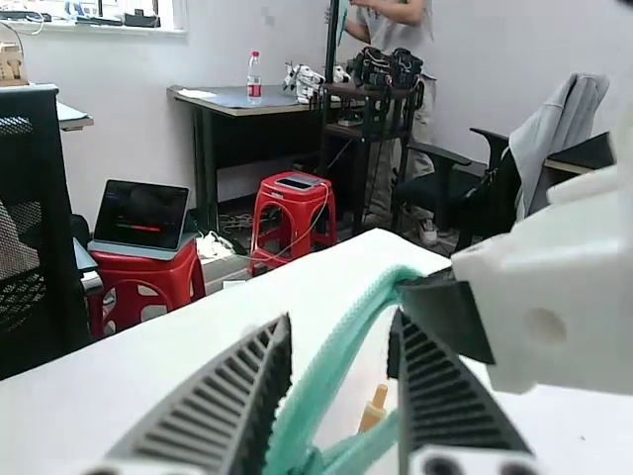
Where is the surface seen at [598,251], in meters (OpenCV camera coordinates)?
(0.066, 0.003, 0.105)

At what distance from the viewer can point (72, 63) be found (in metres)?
2.071

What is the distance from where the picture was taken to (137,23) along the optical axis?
2.204 metres

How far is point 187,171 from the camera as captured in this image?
2.594 m

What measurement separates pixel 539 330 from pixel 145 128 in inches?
99.22

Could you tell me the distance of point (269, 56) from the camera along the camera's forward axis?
2.704m

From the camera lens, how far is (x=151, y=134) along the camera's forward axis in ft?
7.870

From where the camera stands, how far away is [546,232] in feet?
0.431

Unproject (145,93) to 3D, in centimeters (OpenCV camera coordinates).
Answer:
(-88.1, -75.1, 231.9)

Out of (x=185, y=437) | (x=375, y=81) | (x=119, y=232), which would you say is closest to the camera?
(x=185, y=437)

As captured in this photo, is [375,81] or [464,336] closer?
[464,336]

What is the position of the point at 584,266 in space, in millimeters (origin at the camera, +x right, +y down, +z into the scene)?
(64, 7, 108)

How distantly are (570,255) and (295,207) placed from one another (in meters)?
2.034

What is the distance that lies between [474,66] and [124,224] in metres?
2.057

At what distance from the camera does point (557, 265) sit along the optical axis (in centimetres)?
11.3

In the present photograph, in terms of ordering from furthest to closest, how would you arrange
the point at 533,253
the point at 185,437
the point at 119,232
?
the point at 119,232 > the point at 533,253 > the point at 185,437

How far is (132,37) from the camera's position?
219.6 cm

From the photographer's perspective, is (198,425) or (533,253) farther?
(533,253)

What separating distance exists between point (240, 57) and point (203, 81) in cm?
27.6

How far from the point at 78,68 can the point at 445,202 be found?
1779 millimetres

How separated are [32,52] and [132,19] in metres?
0.488

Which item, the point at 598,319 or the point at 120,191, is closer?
the point at 598,319

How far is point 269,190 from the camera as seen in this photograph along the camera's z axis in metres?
2.193
